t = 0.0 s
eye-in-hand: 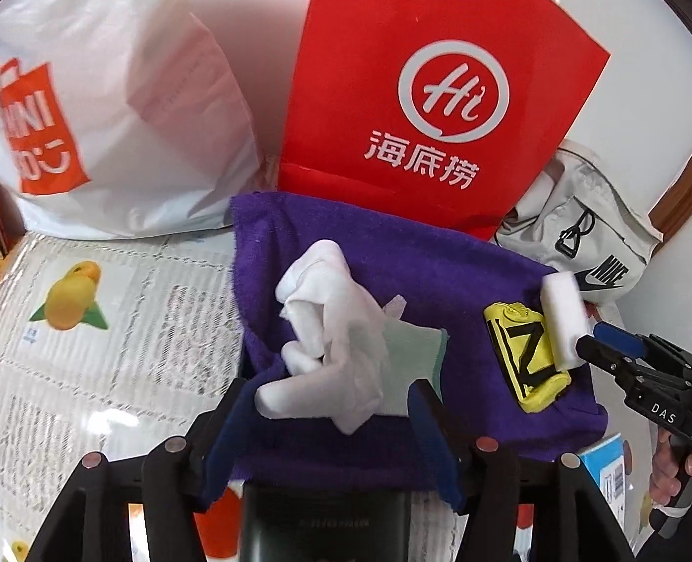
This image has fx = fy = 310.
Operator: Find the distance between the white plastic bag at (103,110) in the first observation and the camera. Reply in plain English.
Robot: Maybe 9.8 centimeters.
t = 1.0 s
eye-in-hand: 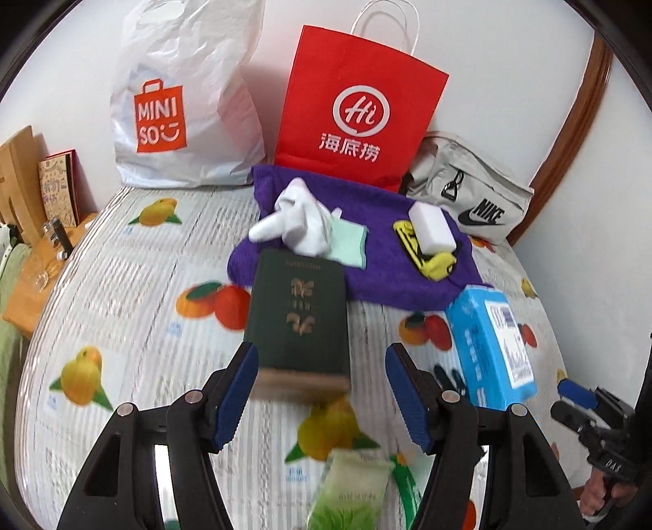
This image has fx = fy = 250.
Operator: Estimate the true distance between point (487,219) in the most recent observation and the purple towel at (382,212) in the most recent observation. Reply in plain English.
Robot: ~24.7 centimeters
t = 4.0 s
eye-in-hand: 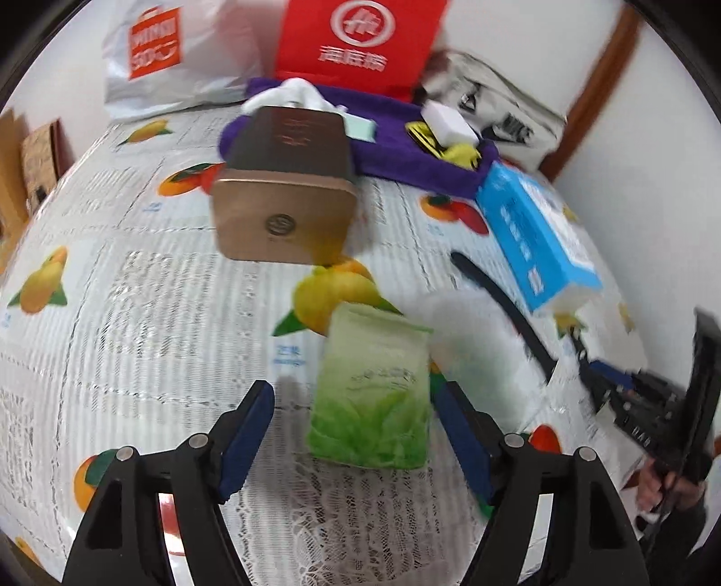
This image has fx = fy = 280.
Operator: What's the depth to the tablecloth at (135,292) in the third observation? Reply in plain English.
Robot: 13.3 centimeters, roughly.
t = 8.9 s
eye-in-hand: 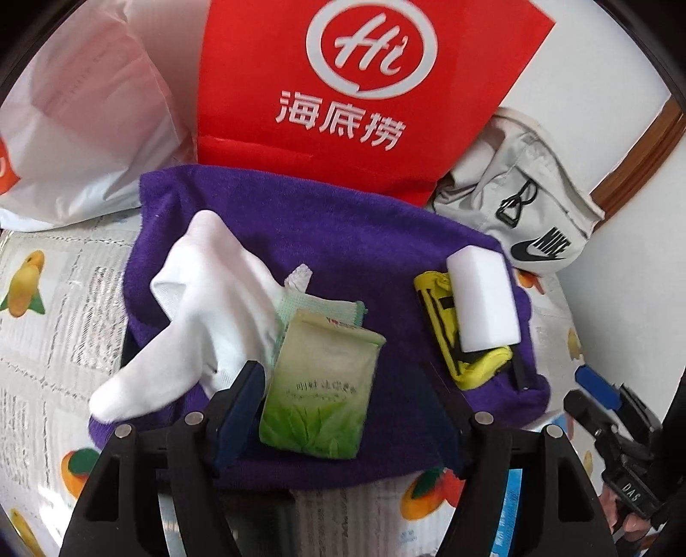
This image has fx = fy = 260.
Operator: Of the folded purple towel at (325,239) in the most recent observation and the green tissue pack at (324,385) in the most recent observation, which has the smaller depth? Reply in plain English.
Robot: Looks like the green tissue pack.
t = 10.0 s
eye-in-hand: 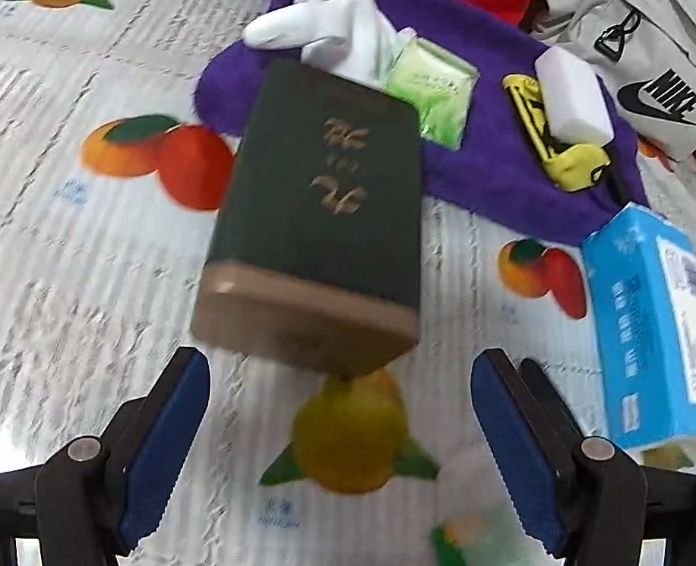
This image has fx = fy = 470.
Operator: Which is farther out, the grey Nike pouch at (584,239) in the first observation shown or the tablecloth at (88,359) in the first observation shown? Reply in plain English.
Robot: The grey Nike pouch is further.
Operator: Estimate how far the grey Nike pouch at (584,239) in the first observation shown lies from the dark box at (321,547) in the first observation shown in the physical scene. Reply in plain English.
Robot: roughly 38.6 centimeters
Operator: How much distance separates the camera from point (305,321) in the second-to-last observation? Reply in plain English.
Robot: About 13.3 centimeters from the camera.
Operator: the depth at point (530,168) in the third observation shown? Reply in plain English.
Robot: Depth: 45.4 centimeters.
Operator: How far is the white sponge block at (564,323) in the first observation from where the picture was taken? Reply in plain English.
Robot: Its depth is about 21.7 centimeters.
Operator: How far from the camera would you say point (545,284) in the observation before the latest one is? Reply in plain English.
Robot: Looks like 36.5 centimeters.
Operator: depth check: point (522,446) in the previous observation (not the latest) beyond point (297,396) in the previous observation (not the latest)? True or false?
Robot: False
